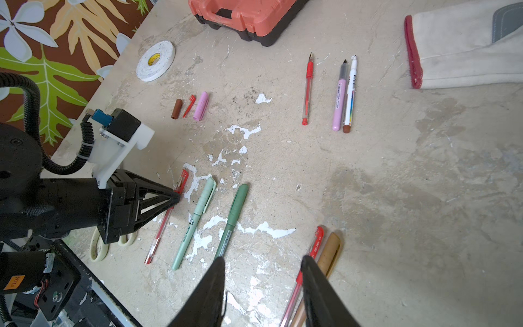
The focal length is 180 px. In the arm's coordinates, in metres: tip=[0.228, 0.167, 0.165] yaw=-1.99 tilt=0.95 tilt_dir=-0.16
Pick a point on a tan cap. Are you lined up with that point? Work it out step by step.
Tan cap: pixel (330, 249)
Going straight down, the gripper lands at: (301, 259)
Gap right in the image ≈ 0.036 m
Gap up in the image ≈ 0.010 m
Image right, in the arm's axes = (cos(yaw), sin(yaw)) = (cos(-1.99), sin(-1.99)) = (-0.407, -0.913)
Image up, in the arm's axes = (-sin(yaw), cos(yaw)) = (0.913, -0.407)
Move = gap right × image right + gap up × image up = 0.036 × (-0.407, -0.913) + 0.010 × (0.913, -0.407) = (-0.006, -0.037) m
Target = tip + move = (0.228, 0.167) + (-0.006, -0.037) = (0.222, 0.130) m
Distance to move = √((-0.006)² + (-0.037)²) = 0.037 m
Lined up (within 0.02 m)? 0.037 ≥ 0.02, so no
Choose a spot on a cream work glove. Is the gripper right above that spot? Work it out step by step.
Cream work glove: pixel (466, 56)
Going straight down, the gripper lands at: (301, 259)
Gap right in the image ≈ 0.230 m
Gap up in the image ≈ 0.218 m
Image right, in the arm's axes = (cos(yaw), sin(yaw)) = (cos(-1.99), sin(-1.99)) = (-0.407, -0.913)
Image up, in the arm's axes = (-sin(yaw), cos(yaw)) = (0.913, -0.407)
Move = gap right × image right + gap up × image up = 0.230 × (-0.407, -0.913) + 0.218 × (0.913, -0.407) = (0.105, -0.299) m
Target = tip + move = (0.228, 0.167) + (0.105, -0.299) = (0.333, -0.132) m
Distance to move = √(0.105² + (-0.299)²) = 0.317 m
Lined up (within 0.02 m)? 0.317 ≥ 0.02, so no
